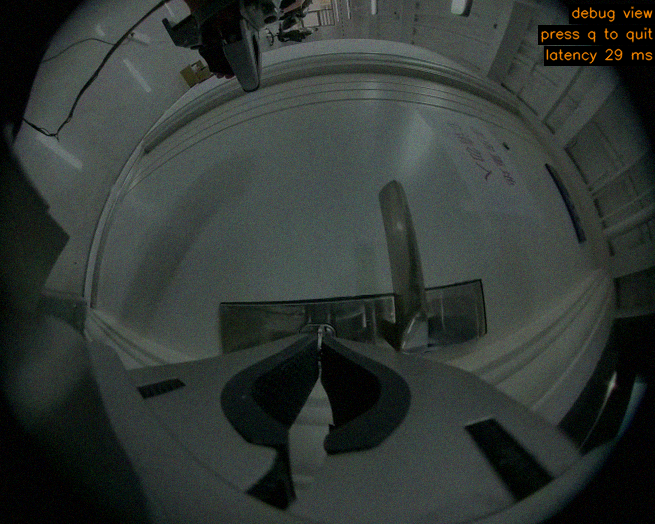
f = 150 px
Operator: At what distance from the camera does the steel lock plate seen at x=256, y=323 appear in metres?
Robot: 0.160 m
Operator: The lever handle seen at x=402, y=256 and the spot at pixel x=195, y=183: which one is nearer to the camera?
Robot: the lever handle seen at x=402, y=256
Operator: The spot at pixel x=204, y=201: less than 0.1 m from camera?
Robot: no
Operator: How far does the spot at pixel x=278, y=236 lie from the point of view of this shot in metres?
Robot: 0.191 m
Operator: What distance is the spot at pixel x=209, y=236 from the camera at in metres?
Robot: 0.205 m
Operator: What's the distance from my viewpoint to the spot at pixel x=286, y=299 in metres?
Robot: 0.170 m
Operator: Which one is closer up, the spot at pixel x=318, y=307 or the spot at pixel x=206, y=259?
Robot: the spot at pixel x=318, y=307
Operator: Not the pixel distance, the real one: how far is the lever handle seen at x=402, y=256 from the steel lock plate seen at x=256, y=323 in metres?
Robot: 0.164 m
